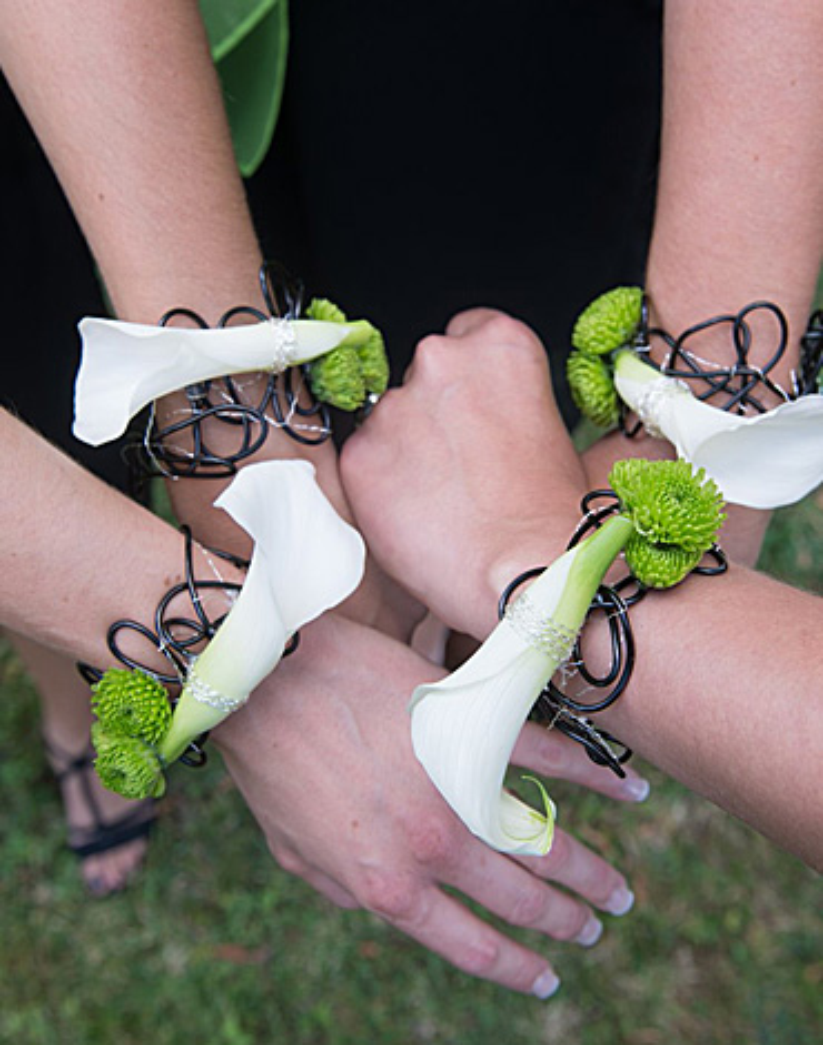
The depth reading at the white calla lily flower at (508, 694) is 44 centimetres.
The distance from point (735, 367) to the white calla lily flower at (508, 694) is 15 centimetres.
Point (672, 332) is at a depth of 55 centimetres.
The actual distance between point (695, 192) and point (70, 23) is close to 21 centimetres.
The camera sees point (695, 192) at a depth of 53 centimetres.
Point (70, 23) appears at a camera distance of 50 centimetres.
